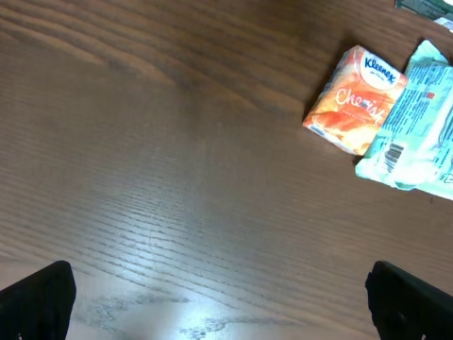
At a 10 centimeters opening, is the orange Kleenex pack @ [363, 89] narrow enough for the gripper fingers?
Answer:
Yes
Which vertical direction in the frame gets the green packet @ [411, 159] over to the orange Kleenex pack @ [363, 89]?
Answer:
up
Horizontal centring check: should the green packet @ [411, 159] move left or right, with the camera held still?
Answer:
left
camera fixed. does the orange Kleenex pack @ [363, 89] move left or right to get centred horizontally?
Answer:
left
